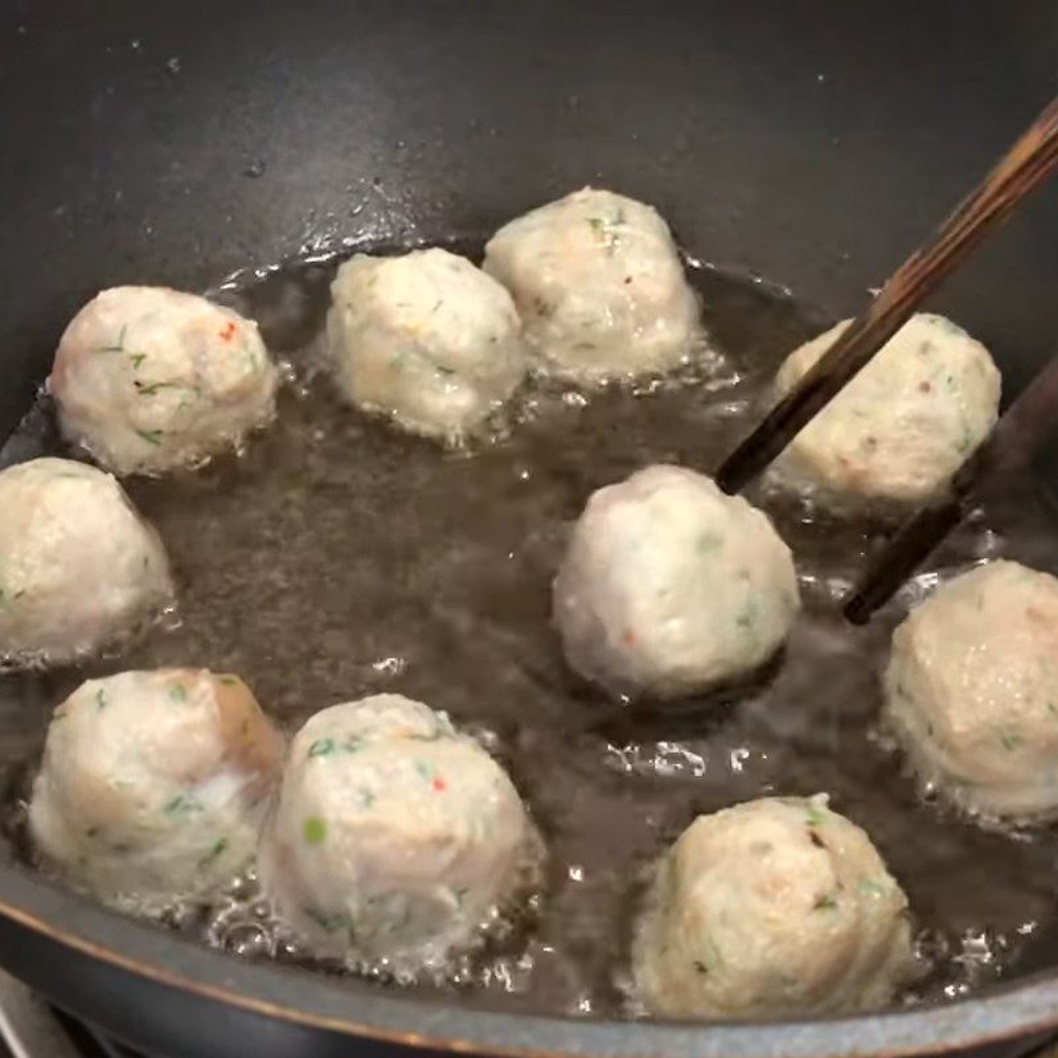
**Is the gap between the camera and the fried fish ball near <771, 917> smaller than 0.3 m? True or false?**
False

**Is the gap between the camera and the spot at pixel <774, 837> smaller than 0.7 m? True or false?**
True

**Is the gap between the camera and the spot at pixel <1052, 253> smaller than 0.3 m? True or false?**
False

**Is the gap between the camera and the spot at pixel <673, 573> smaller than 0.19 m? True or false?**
False

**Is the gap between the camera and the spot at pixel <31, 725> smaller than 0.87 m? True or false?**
True

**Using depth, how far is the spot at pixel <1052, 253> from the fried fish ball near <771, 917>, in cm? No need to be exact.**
17 cm

